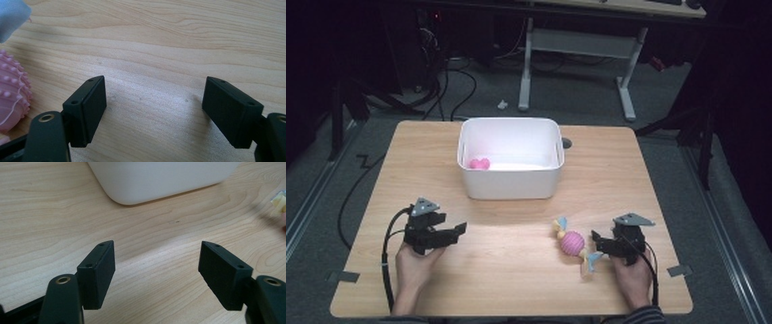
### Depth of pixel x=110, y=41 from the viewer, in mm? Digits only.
131

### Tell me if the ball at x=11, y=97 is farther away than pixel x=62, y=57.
Nope.

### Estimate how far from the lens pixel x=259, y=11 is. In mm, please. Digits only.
153

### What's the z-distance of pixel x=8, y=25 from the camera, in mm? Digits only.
95

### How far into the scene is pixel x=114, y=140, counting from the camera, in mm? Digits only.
92

